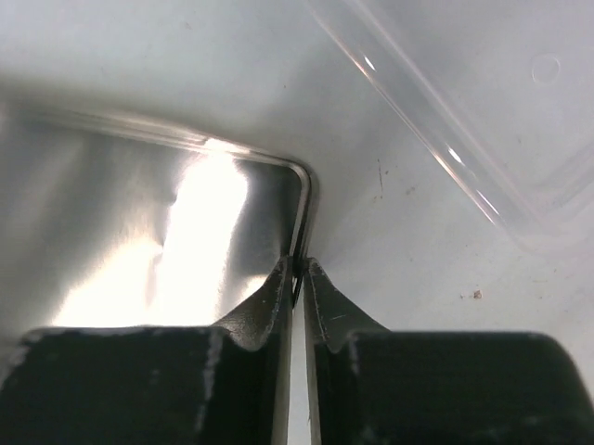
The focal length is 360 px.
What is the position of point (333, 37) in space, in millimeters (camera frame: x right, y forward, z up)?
(11, 126, 65)

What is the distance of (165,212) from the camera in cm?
14.3

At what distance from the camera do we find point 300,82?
5.12 inches

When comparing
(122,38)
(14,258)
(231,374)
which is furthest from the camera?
(14,258)

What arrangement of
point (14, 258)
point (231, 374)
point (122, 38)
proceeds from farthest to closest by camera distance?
point (14, 258), point (122, 38), point (231, 374)

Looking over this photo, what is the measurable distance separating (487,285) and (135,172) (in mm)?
154

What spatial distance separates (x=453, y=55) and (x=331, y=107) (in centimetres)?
4.7

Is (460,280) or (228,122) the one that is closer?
(228,122)

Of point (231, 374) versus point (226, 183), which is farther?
point (226, 183)

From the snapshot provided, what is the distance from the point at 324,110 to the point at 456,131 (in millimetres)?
51

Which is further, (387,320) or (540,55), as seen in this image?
(387,320)

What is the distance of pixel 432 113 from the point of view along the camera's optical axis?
13.5 cm

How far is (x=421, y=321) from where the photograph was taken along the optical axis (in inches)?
6.38

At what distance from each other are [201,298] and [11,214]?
0.081 metres

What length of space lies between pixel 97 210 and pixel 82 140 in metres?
0.027

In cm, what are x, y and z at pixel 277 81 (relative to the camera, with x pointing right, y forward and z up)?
(-0.8, 13.0, 5.1)

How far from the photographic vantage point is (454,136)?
0.452ft

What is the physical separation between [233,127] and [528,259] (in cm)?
13.5

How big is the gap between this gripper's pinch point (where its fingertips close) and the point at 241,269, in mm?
24

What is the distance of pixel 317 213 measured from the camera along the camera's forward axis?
145 mm

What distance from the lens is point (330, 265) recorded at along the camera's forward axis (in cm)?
15.2

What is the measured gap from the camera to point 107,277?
15.0 cm

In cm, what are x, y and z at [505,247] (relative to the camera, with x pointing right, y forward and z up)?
(8.7, 15.3, -1.0)

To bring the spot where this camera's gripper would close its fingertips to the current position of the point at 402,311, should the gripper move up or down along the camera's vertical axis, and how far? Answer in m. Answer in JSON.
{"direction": "down", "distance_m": 0.022}

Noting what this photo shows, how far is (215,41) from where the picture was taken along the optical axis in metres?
0.125

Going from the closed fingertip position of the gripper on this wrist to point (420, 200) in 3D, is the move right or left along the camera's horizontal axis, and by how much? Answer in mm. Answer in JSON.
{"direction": "right", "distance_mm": 49}

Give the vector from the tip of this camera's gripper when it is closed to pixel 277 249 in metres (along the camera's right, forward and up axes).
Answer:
(-0.009, 0.000, 0.006)
